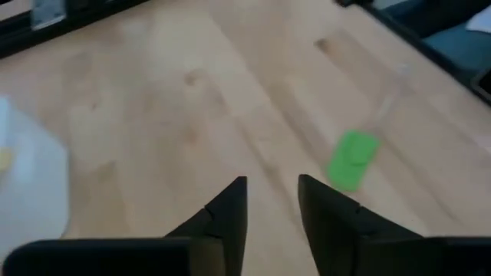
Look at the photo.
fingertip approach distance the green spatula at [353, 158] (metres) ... 0.12
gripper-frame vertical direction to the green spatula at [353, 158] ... down
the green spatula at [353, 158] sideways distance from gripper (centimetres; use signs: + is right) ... 9
